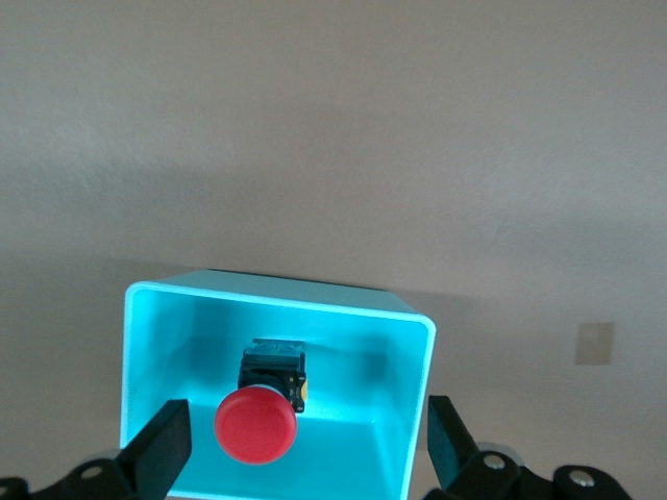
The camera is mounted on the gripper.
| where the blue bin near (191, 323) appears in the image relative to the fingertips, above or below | Above |
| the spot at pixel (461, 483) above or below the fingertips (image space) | Below |
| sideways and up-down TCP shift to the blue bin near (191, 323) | Left 8.3 cm; up 1.0 cm |
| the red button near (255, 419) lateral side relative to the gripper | Left |
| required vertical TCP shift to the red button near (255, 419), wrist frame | Down 1.4 cm |
